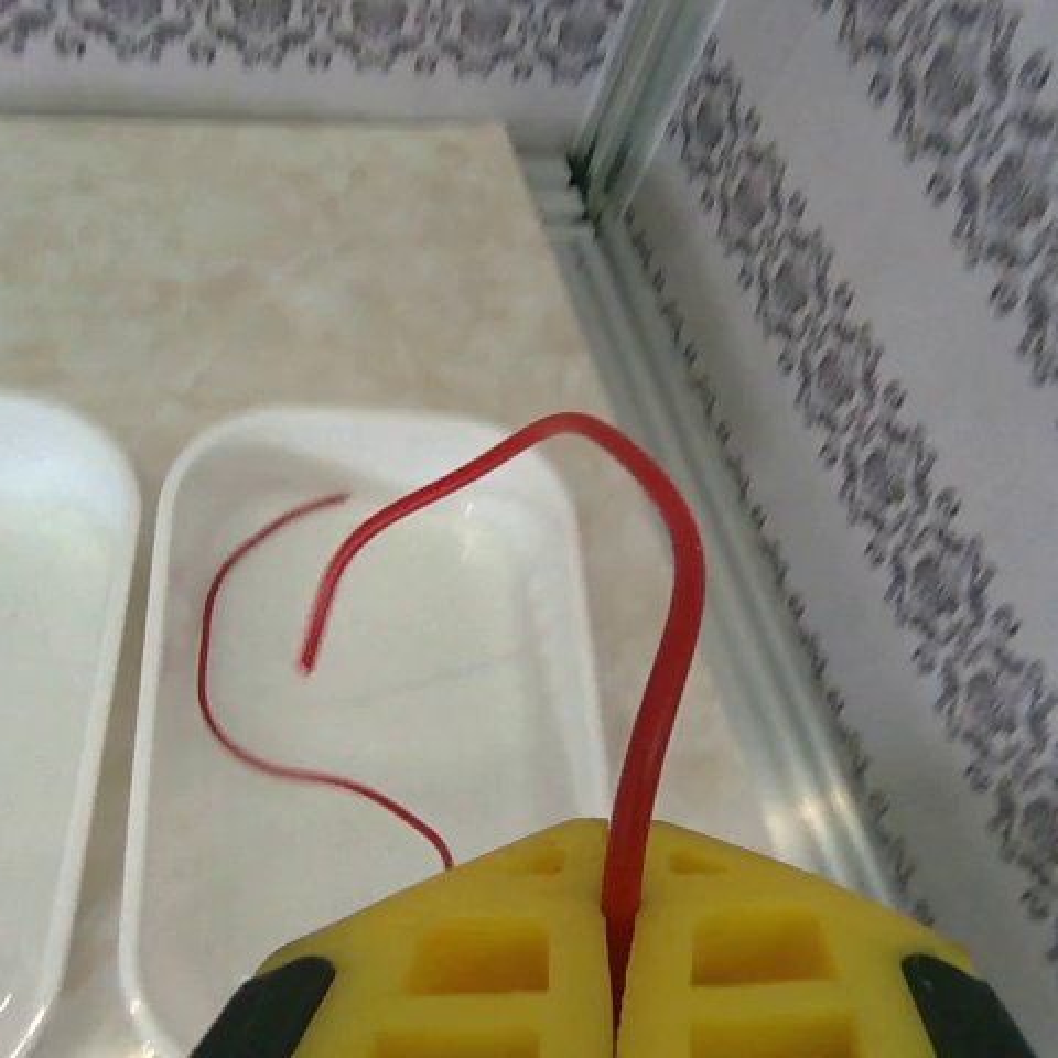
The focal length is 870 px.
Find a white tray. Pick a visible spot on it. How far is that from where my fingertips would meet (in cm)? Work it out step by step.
Where the fingertips would meet: at (605, 865), depth: about 9.3 cm
White tray: at (450, 693), depth: about 38.7 cm
Ahead = object depth - fingertip depth = 38.7 - 9.3 = 29.4 cm
Right of the fingertips: about -6.7 cm
Down from the fingertips: about 3.4 cm
Straight-line distance = sqrt(ahead^2 + right^2 + down^2) = sqrt(29.4^2 + (-6.7)^2 + 3.4^2) = 30.3 cm
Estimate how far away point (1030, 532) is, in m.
0.360
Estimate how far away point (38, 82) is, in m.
0.432
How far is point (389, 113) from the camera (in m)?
0.517
